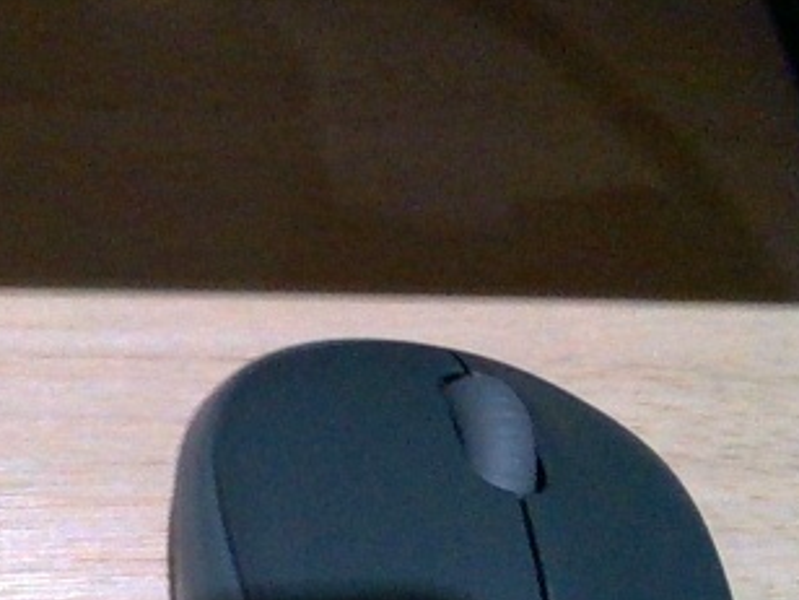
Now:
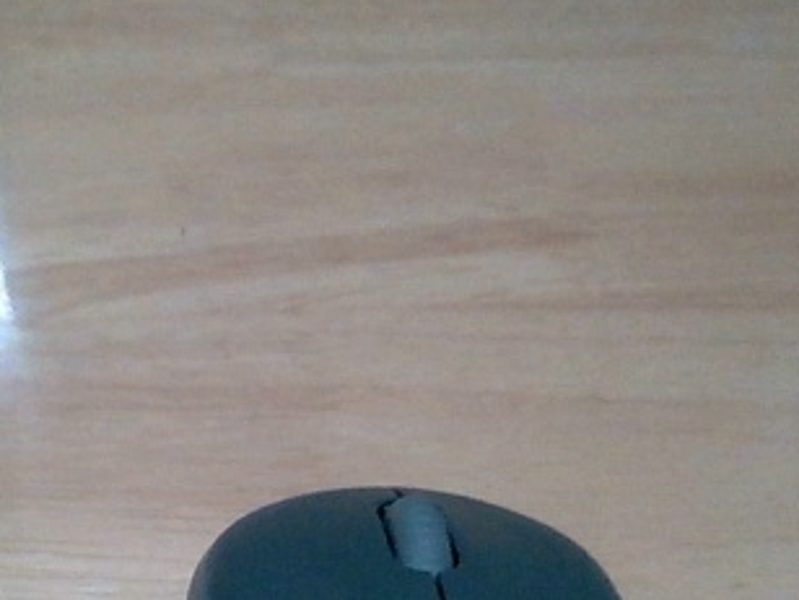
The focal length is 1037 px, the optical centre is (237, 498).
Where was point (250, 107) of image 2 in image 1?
out of view
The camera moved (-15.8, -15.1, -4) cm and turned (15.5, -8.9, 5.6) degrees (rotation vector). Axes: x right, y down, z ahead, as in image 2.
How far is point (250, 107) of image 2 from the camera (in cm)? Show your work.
Same point in image 1: out of view, so can't triangulate
Estimated depth ≈ 23.5 cm
